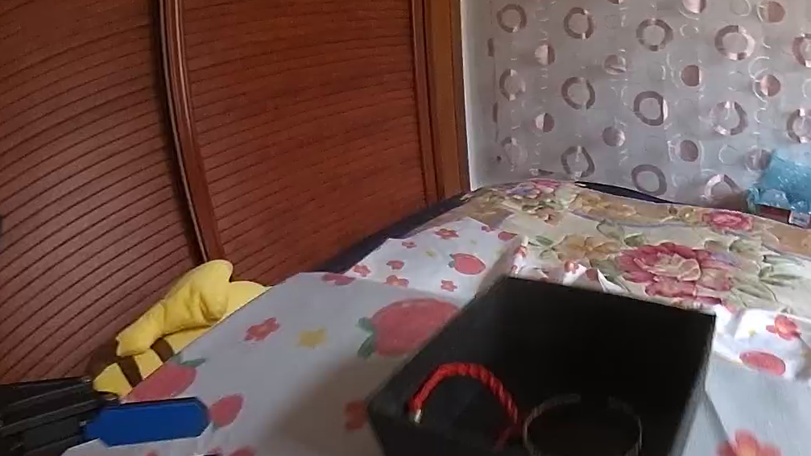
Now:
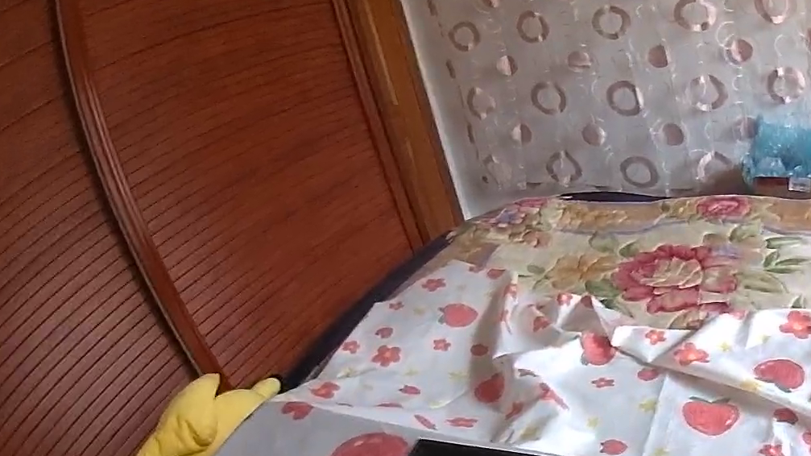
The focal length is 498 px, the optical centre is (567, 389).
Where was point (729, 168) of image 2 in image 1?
[734, 193]
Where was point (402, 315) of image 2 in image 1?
[413, 253]
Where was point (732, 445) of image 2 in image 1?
hidden
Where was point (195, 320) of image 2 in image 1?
[216, 213]
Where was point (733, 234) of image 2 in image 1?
[733, 245]
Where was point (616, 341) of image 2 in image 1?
hidden
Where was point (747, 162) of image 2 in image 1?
[753, 190]
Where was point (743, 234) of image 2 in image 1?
[743, 246]
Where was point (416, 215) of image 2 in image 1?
[437, 171]
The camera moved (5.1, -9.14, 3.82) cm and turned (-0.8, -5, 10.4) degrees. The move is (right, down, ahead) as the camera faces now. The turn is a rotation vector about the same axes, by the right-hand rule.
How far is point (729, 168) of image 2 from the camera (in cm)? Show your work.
In image 1: (734, 193)
Lens distortion: too large to triangulate
Estimated depth: about 173.0 cm
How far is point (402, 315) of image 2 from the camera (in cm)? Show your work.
In image 1: (413, 253)
Lens distortion: too large to triangulate
Estimated depth: about 93.9 cm
